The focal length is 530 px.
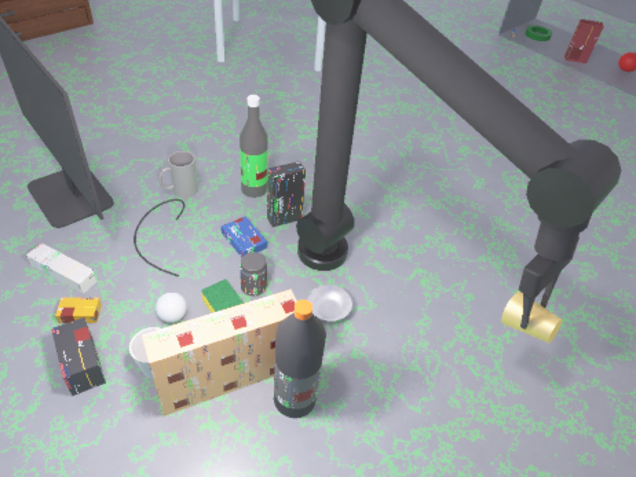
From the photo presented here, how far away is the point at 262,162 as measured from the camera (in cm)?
142.7

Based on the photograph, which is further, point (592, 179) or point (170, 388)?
point (170, 388)

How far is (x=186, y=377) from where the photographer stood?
3.204ft

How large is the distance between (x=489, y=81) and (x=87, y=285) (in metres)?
0.970

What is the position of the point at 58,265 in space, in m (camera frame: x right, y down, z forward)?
(-0.609, 0.064, 1.230)

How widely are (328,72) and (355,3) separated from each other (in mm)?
156

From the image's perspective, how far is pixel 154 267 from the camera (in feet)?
4.247

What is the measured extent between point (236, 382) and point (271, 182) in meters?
0.505

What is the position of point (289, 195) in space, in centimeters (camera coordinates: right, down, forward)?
(-7.4, -11.2, 137.0)

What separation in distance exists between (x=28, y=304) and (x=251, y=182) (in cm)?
62.5

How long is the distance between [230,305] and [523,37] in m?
1.964

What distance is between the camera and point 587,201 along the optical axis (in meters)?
0.756

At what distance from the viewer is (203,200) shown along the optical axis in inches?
58.34

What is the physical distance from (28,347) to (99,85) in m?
1.078

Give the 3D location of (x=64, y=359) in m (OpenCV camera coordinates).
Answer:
(-0.496, 0.236, 1.027)

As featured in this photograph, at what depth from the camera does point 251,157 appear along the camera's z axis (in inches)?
55.20

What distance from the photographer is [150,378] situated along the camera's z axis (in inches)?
42.94

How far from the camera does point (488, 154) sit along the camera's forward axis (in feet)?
5.713

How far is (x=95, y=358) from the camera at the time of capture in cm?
103.5
